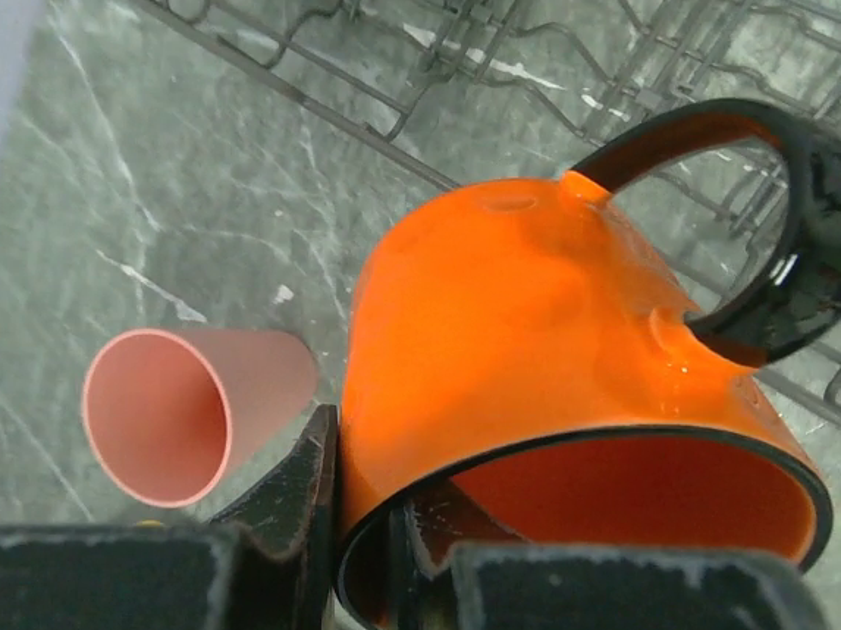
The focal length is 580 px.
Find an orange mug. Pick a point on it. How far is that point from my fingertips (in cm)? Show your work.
Where the fingertips would meet: pixel (374, 423), depth: about 14.9 cm
Orange mug: pixel (536, 361), depth: about 9.0 cm
Ahead = object depth - fingertip depth = 9.0 - 14.9 = -5.9 cm
Right of the fingertips: about 2.5 cm
Down from the fingertips: about -1.7 cm
Straight-line distance = sqrt(ahead^2 + right^2 + down^2) = sqrt((-5.9)^2 + 2.5^2 + (-1.7)^2) = 6.6 cm
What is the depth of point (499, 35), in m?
0.32
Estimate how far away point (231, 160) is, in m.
0.39
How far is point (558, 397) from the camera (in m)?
0.08
